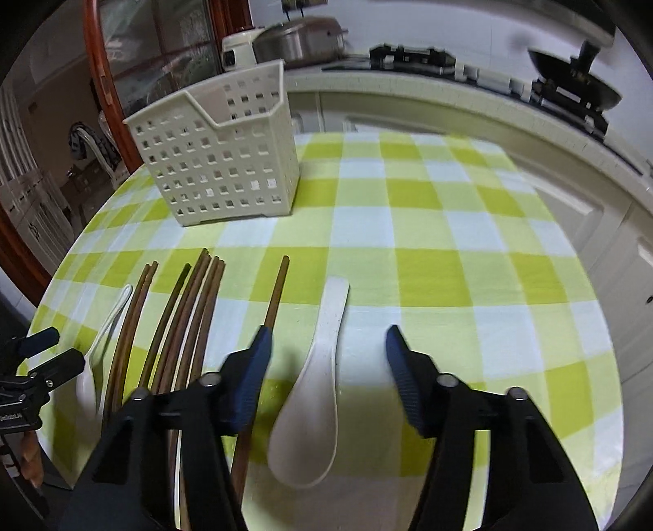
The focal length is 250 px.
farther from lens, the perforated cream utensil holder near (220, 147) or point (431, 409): the perforated cream utensil holder near (220, 147)
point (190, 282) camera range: 20.2 centimeters
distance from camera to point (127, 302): 20.1 centimeters
